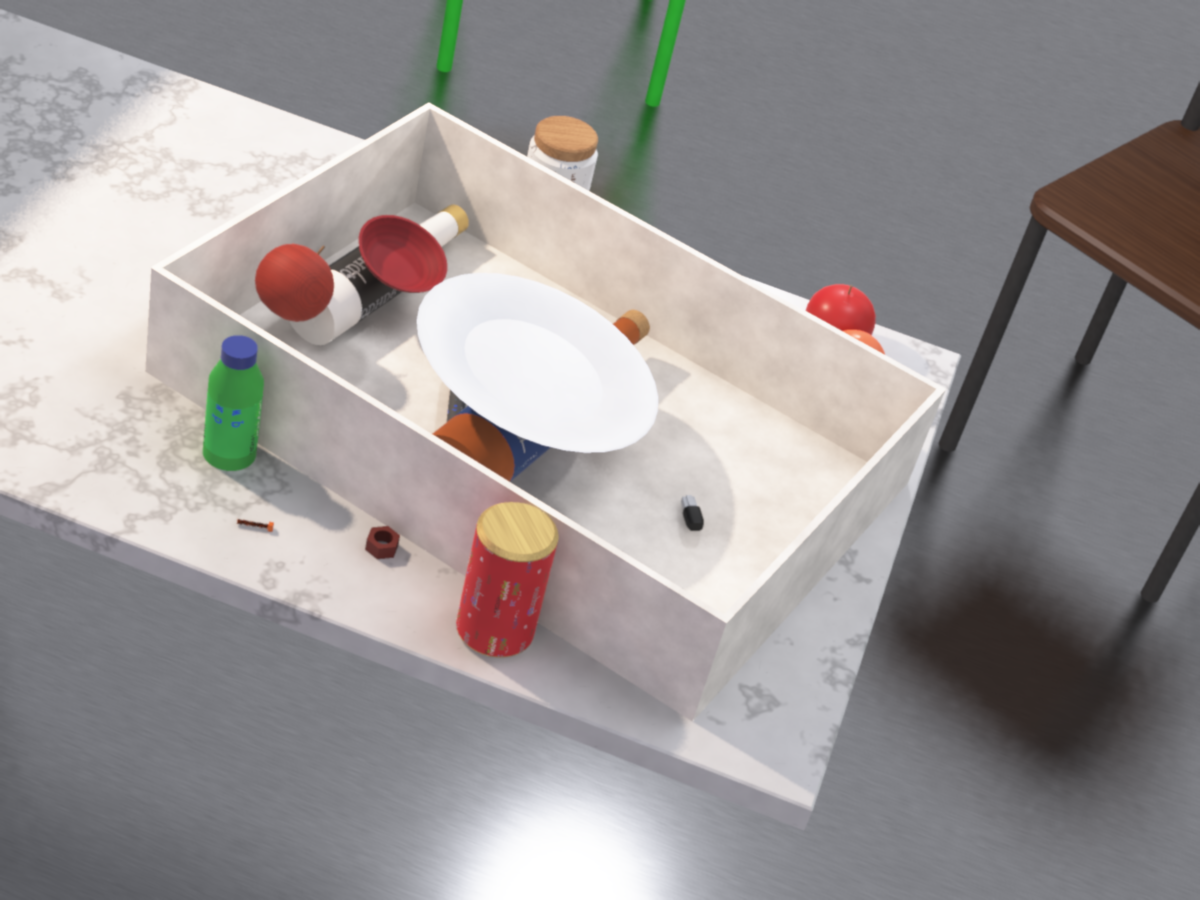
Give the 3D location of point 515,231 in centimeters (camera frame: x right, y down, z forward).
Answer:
(-8.6, -22.1, 204.4)

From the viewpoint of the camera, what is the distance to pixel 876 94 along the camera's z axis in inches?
150.53

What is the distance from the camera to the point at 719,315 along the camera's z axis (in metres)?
1.95

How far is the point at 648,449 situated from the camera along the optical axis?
1.89 metres

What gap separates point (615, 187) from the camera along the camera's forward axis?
3.42 metres

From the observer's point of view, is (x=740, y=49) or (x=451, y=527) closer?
(x=451, y=527)

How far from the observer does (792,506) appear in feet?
6.12

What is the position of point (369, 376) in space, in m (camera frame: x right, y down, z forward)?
(-0.215, -0.069, 1.887)

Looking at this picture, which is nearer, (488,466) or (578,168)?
(488,466)

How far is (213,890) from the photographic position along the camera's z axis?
2.25 m

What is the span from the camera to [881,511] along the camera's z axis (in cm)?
188.6

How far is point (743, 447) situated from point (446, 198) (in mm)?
422

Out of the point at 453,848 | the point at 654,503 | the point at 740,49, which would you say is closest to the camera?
the point at 654,503

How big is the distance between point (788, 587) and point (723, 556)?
0.11 m

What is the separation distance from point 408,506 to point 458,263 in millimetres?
399

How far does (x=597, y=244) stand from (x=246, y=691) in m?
0.81

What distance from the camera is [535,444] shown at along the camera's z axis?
178.6cm
